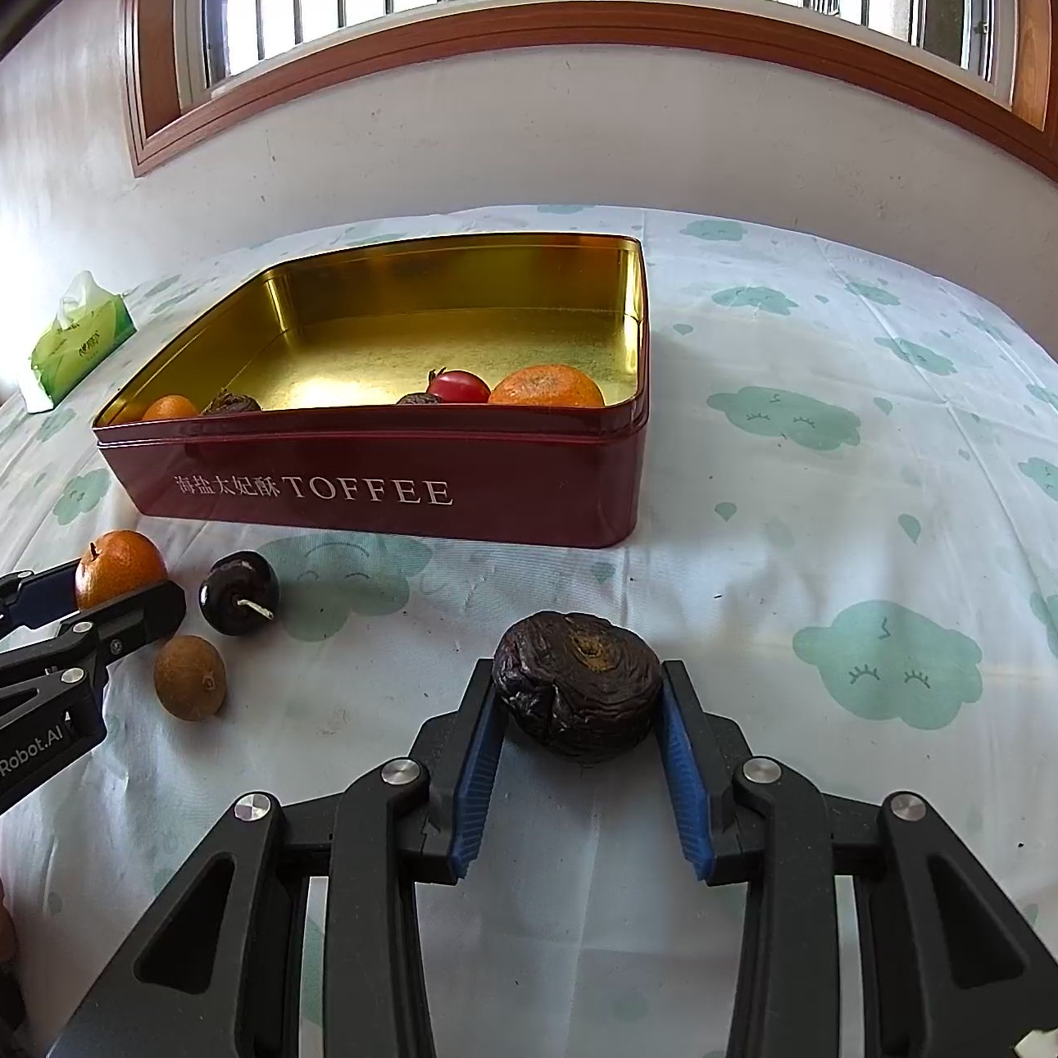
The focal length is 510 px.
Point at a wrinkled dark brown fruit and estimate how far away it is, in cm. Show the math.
Position in the image: (578, 702)
Edges: (495, 654), (655, 712)
Size in the image = √((655 − 495)² + (712 − 654)²) = 170 px
Real size ≈ 3.7 cm
Distance from the camera = focal length × real size / size in the image = 510 × 3.7 / 170 = 11.1 cm
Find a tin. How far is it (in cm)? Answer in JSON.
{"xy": [528, 476], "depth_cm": 13.8}
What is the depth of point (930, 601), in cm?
14.4
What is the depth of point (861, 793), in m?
0.106
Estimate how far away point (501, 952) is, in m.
0.084
